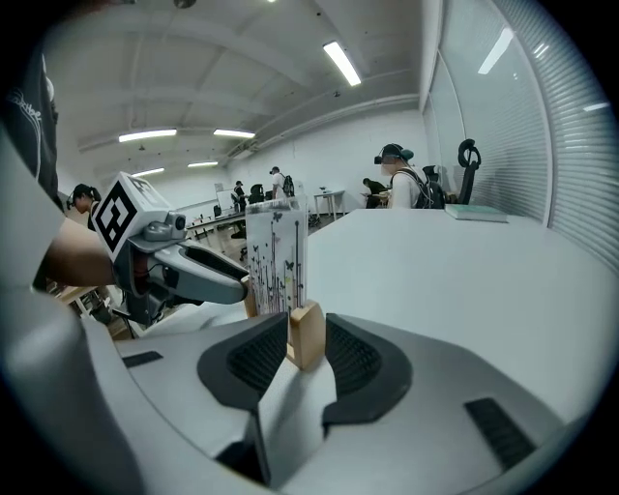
Compute the depth of point (243, 245) in camera coordinates.
1) 11.1 ft
2) 6.5 ft
3) 3.8 ft
4) 2.2 ft
-> 1)
Depth reading at point (246, 151)?
1) 16.4 ft
2) 32.9 ft
3) 8.1 ft
4) 66.2 ft
-> 1)
I need to know which of point (301, 182) and point (386, 283) is farther from the camera.
1) point (301, 182)
2) point (386, 283)
-> 1)
In this image, which is closer: point (194, 201) or point (362, 254)?
1) point (194, 201)
2) point (362, 254)
-> 2)
Distance from point (246, 151) to point (386, 283)?
1) 13.9 ft
2) 21.7 ft
-> 2)
Could you estimate how far point (434, 171) is from the camera?
1) 4.6 ft
2) 7.1 ft
-> 2)
Work out how far point (243, 245) is from point (362, 254).
1) 18.2 ft
2) 46.7 ft
3) 29.2 ft
4) 11.4 ft
-> 4)
